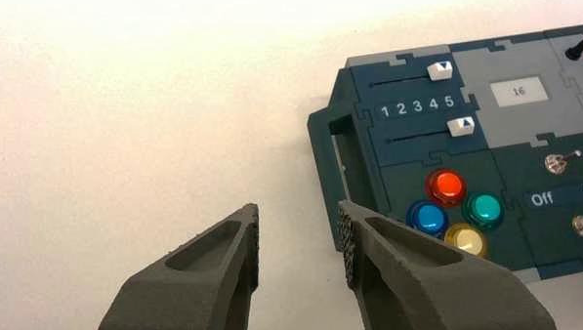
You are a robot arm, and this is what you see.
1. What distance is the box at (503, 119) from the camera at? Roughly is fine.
38 centimeters
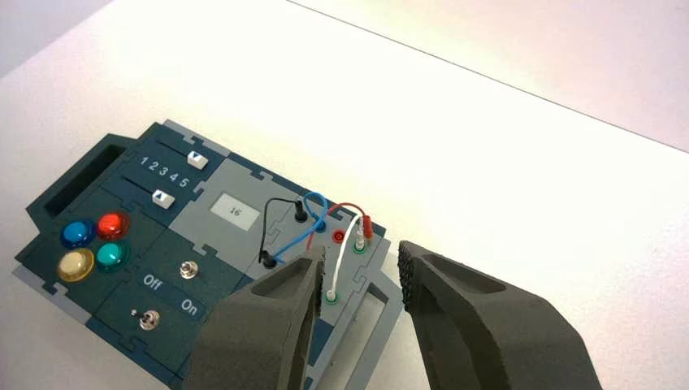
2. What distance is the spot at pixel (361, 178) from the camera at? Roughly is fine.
48 centimeters
